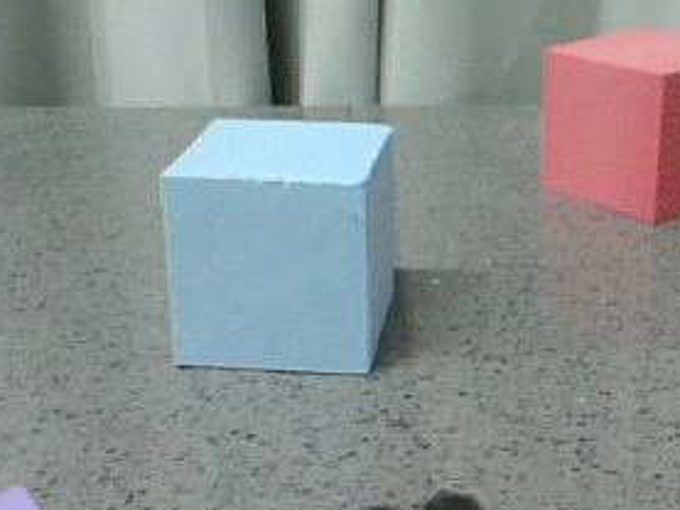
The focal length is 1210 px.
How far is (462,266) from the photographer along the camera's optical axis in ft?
1.417

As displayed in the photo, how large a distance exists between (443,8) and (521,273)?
0.237 metres

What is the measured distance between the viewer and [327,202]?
0.341m

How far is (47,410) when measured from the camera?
1.148 feet

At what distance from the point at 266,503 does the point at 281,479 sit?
0.011 metres

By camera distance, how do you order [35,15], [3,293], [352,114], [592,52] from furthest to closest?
[35,15]
[352,114]
[592,52]
[3,293]

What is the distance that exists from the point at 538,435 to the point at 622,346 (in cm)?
6.1

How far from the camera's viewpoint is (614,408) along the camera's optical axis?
0.335 m

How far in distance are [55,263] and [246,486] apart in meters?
0.172

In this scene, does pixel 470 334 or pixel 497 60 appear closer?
pixel 470 334

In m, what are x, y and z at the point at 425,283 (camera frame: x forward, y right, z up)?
(0.420, 0.030, -0.010)

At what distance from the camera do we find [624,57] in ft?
1.523

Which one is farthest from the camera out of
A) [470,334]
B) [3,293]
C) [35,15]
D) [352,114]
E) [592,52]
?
[35,15]

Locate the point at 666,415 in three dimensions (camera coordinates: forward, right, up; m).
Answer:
(0.329, 0.090, -0.044)

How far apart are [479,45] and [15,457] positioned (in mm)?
384

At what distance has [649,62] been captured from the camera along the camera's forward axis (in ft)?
1.492

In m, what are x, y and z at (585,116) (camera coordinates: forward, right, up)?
(0.475, 0.097, 0.055)

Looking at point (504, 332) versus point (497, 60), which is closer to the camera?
point (504, 332)

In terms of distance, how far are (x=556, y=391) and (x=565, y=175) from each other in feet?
0.549

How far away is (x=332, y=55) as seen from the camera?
0.636 m

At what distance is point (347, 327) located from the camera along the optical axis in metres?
0.355

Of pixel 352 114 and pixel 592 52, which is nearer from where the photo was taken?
pixel 592 52

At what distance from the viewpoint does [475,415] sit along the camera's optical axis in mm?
335
